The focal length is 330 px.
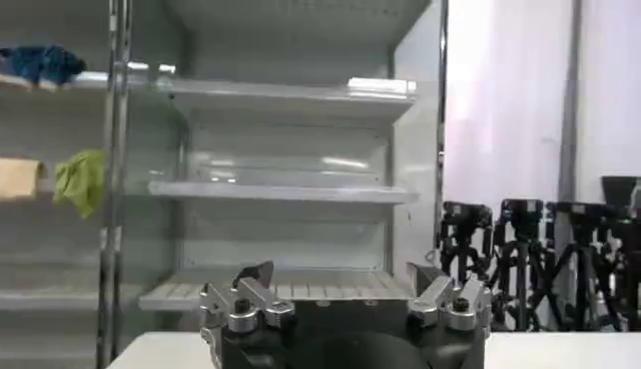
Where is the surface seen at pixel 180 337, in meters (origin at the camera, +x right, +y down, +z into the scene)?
(-0.286, 0.302, 0.668)

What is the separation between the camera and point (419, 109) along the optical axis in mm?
1185

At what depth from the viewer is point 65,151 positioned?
4.581ft

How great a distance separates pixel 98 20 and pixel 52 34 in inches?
7.98

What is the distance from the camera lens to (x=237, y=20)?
1327mm

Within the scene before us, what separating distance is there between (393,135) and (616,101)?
4.716ft

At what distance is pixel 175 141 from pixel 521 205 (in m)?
1.413

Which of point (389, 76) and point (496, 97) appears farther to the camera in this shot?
point (496, 97)

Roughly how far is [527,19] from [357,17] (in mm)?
1156

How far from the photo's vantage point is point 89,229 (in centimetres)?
138.5

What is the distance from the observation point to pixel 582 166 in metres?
1.860

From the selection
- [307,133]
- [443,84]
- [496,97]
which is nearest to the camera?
[443,84]

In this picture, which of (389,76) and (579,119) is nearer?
(389,76)

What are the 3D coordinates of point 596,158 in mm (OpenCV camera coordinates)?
(1567, -170, 1867)

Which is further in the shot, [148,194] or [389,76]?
[389,76]

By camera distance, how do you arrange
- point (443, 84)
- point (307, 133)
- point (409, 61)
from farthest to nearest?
point (307, 133)
point (409, 61)
point (443, 84)

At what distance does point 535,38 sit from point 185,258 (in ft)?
6.973

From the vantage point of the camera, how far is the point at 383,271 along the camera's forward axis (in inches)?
57.36

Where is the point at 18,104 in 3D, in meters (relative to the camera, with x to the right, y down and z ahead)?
(-1.255, -0.347, 1.361)

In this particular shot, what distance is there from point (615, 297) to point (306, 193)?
4.425 feet

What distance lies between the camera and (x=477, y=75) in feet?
5.802

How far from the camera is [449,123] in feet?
5.727

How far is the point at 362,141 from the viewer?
4.926 feet
